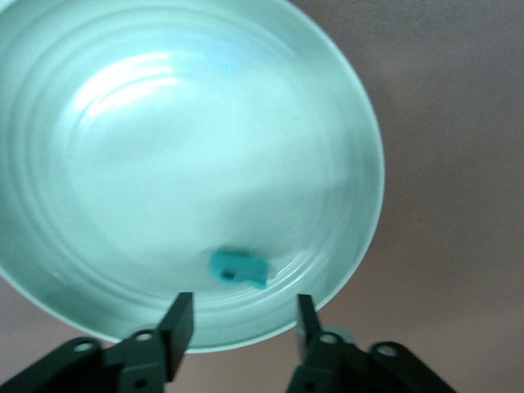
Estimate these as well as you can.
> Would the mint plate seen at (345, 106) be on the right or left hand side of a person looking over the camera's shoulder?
Right
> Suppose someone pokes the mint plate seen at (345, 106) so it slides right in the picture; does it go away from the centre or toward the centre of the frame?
Away from the centre
